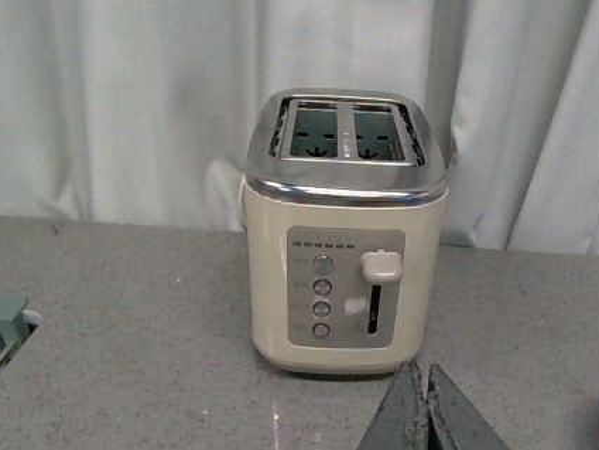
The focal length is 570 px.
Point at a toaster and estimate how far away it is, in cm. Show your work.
Pixel: (346, 179)
Edge pixels: (247, 231), (438, 231)
Apparent span = 438 - 247 = 191 px
Real span ≈ 14.1 cm
Depth = focal length · real span / apparent span = 570 · 14.1 / 191 = 42.1 cm
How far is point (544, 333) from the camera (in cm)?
57.1
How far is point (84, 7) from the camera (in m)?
0.567
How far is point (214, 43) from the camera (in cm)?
58.9
